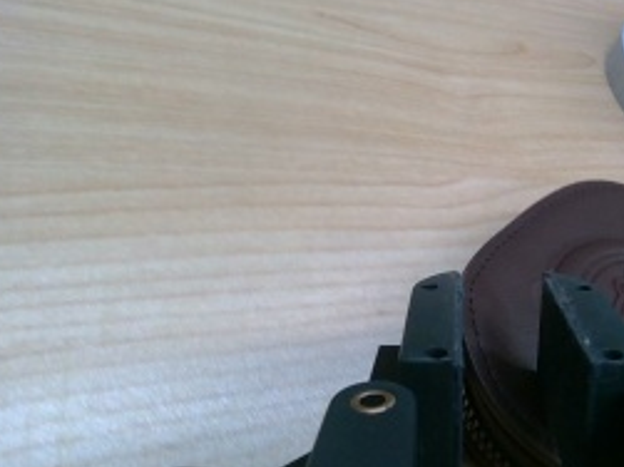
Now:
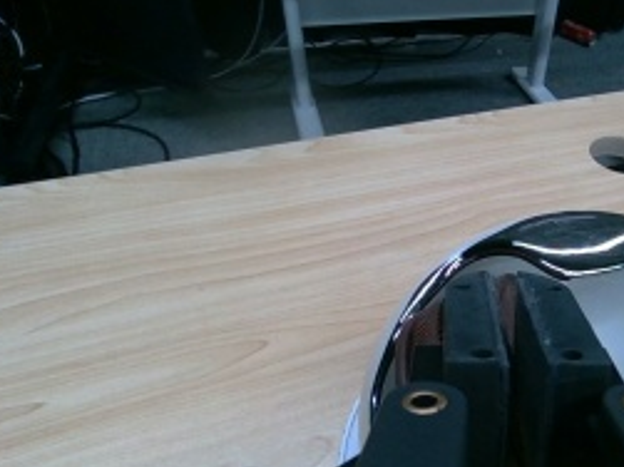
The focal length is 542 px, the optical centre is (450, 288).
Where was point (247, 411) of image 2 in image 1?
[520, 20]
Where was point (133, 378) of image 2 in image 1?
out of view
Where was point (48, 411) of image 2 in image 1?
out of view
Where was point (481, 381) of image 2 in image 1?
on the gripper
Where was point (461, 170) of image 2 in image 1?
out of view
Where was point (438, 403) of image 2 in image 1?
on the gripper
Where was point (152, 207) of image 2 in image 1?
out of view
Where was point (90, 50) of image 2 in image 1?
out of view
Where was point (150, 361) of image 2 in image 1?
out of view
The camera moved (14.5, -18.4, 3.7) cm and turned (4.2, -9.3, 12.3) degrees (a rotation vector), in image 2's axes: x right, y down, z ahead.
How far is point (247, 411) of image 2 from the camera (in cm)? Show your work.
Same point in image 1: (520, 20)
Lens distortion: small
Corrected for the turn = (520, 20) rotated by (-4.2, 9.3, -12.3) degrees = (552, 44)
Disparity in y = 44 − 411 = -367 px
Pixels from centre = 44 − 288 = -244 px
Depth = (focal length × move down − pixels from centre × move ahead) / disparity = (542 × (-18.4) − (-244) × 3.7) / (-367) = (-9972.8 − (-902.8)) / (-367) = -9070 / (-367) = 24.7 cm
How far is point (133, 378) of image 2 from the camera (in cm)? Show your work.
Same point in image 1: out of view, so can't triangulate
Depth ≈ 25.2 cm
